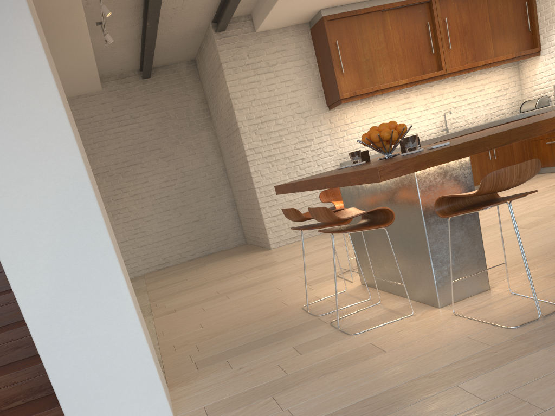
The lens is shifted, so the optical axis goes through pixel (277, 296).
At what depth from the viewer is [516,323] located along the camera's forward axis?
237cm

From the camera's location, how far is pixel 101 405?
219 cm

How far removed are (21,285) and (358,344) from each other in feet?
5.54

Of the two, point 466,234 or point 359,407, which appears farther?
point 466,234

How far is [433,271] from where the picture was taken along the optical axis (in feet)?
9.11

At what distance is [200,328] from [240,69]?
13.4 ft

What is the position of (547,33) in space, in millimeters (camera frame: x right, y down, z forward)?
(3898, -3800, 6830)

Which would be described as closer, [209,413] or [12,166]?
[12,166]

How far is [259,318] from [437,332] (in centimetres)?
148

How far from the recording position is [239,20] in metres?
6.13

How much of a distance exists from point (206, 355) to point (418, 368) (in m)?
1.46

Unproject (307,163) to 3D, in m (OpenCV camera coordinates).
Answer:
(0.42, -1.88, 6.71)

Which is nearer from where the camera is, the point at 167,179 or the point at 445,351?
the point at 445,351

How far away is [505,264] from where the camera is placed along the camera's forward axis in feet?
8.91

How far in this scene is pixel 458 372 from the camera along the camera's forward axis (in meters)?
2.04

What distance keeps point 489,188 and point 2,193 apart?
2126 millimetres

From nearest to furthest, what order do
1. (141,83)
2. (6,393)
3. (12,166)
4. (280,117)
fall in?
(12,166)
(6,393)
(280,117)
(141,83)

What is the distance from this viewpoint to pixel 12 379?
2.61 m

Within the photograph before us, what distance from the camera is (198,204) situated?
7.88m

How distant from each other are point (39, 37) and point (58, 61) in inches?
168

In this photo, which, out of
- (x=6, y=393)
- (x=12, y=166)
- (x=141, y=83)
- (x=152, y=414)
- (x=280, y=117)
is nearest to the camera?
(x=12, y=166)

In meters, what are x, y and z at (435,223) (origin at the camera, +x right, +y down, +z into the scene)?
(0.91, -0.42, 2.73)

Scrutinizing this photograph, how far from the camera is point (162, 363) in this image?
10.5ft
